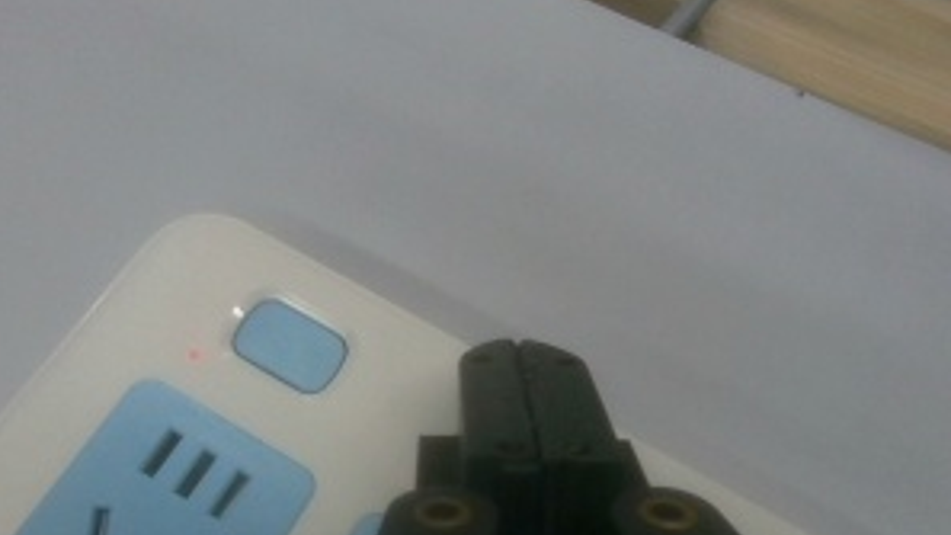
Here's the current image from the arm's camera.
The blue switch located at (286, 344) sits 0.12 m from the camera.
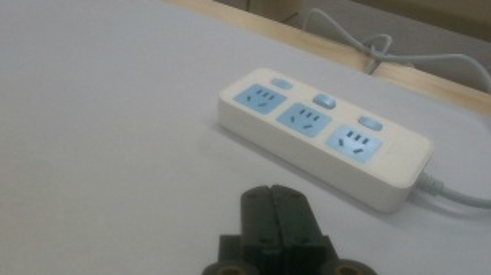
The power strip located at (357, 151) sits 0.26 m from the camera.
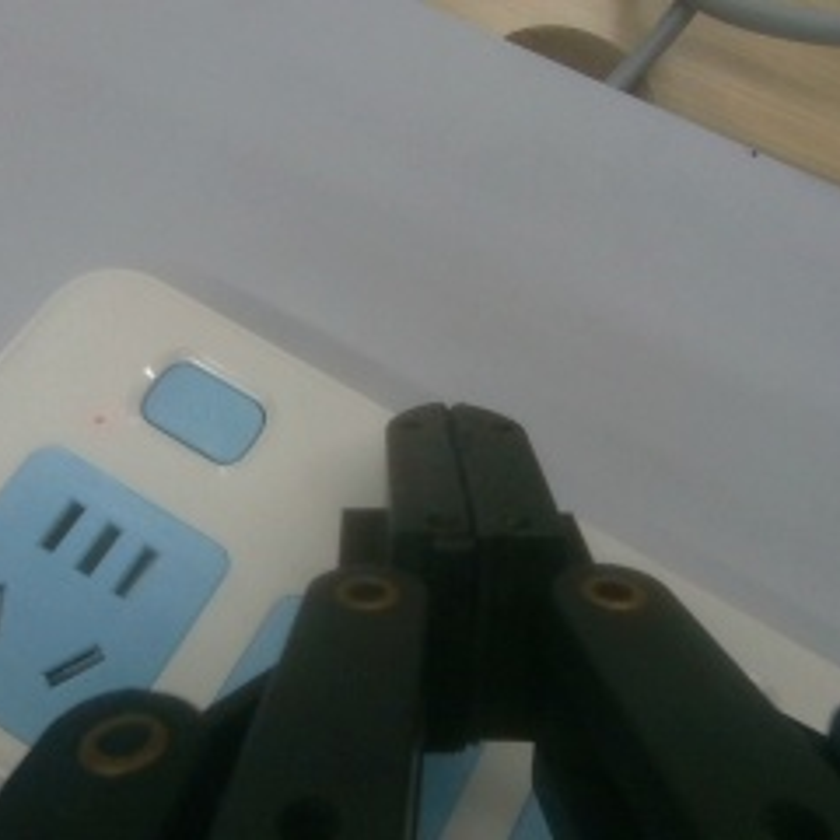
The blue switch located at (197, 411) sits 0.12 m from the camera.
